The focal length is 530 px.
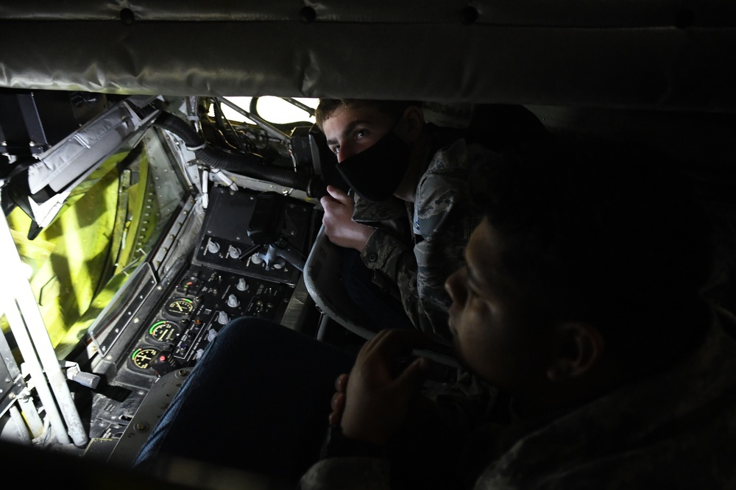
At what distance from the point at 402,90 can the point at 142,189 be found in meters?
2.30

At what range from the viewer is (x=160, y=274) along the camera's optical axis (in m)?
3.17

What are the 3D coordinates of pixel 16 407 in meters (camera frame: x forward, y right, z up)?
(2.33, -1.54, -0.71)

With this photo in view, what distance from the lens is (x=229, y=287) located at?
3.12 metres

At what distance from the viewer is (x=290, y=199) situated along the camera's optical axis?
3277mm

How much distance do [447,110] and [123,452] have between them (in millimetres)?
1851

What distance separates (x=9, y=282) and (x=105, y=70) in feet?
3.64

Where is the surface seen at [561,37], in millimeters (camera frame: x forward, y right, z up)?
(1229, 448, 478)

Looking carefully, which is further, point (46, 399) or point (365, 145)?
point (46, 399)

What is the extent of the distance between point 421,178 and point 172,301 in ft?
6.09

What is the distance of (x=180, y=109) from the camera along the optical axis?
3025 mm

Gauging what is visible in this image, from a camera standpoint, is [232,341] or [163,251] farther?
[163,251]

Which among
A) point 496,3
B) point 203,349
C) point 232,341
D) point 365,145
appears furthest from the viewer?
point 203,349

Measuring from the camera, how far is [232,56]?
130 cm

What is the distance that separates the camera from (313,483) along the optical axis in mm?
955

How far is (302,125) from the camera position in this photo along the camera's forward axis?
3.20 meters

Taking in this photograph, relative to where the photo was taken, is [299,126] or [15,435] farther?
[299,126]

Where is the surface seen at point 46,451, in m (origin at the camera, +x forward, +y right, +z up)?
(0.49, -0.30, -0.19)

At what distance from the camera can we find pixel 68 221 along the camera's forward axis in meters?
2.67

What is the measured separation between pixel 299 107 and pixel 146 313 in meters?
1.45

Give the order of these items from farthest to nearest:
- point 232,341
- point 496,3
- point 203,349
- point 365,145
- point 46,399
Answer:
point 203,349 → point 46,399 → point 365,145 → point 232,341 → point 496,3

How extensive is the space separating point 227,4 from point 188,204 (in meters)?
2.27

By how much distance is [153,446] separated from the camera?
125 cm
